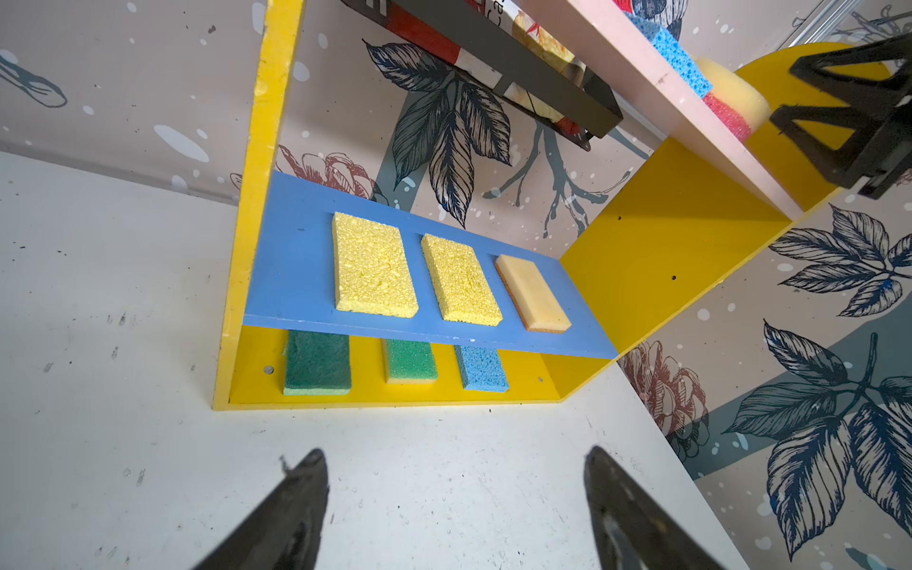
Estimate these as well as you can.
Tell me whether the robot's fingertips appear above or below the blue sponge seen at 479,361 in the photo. below
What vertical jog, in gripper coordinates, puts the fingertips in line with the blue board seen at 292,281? 42 mm down
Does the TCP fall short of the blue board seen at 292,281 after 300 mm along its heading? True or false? false
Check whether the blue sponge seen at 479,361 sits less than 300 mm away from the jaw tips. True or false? false
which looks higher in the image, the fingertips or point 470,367 point 470,367
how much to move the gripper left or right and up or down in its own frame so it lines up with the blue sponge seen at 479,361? 40 mm right, 247 mm down
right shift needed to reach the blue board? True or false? false
